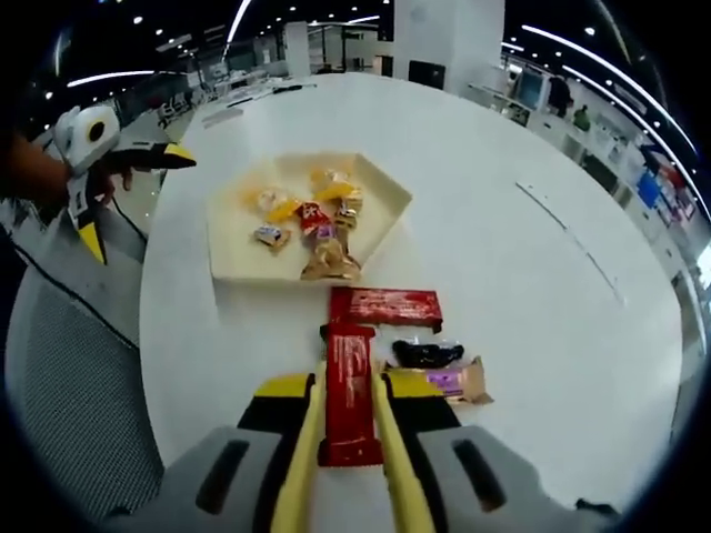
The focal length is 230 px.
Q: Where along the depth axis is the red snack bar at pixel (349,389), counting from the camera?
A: 120 mm
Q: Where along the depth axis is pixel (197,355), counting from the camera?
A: 159 mm
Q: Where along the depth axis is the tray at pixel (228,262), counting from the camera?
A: 197 mm
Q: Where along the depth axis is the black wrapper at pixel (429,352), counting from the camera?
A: 154 mm
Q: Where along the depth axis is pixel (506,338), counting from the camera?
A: 164 mm
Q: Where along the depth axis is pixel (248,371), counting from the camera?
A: 155 mm
